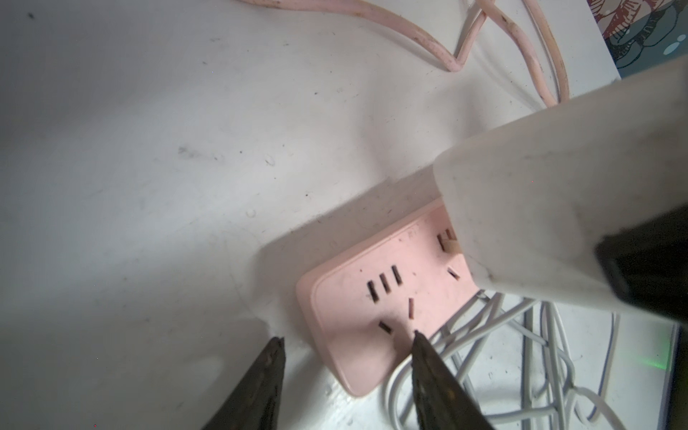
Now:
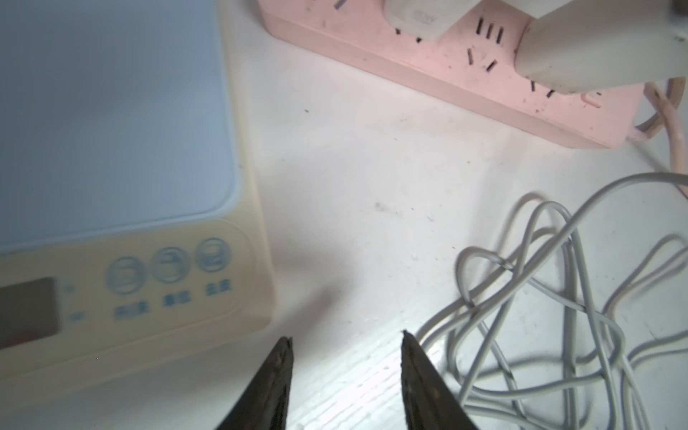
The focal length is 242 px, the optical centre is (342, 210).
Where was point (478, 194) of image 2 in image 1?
[336, 128]
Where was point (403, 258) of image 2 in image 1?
[236, 216]
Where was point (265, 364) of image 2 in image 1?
on the gripper
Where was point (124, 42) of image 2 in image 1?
out of view
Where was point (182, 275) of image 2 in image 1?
out of view
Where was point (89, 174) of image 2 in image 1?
out of view
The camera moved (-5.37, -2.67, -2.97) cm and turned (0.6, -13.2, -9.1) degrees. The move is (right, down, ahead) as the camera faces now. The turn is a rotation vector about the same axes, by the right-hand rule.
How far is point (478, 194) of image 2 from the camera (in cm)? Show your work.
Same point in image 1: (336, 128)
Lens distortion: small
With the camera's turn undone = (336, 128) rotated by (-0.6, 13.2, 9.1) degrees = (405, 133)
Disparity in x = 405 - 478 = -73 px
Pixels from centre = 405 - 342 = 63 px
Depth = (focal length × move right - pixels from centre × move ahead) / disparity = (242 × (-5.37) - 63 × (-2.97)) / (-73) = (-1299.54 - (-187.11)) / (-73) = -1112.43 / (-73) = 15.2 cm
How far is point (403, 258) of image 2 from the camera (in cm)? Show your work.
Same point in image 1: (236, 216)
Lens distortion: small
With the camera's turn undone = (236, 216) rotated by (-0.6, 13.2, 9.1) degrees = (297, 207)
Disparity in x = 297 - 403 = -106 px
Pixels from centre = 297 - 342 = -45 px
Depth = (focal length × move right - pixels from centre × move ahead) / disparity = (242 × (-5.37) - (-45) × (-2.97)) / (-106) = (-1299.54 - 133.65) / (-106) = -1433.19 / (-106) = 13.5 cm
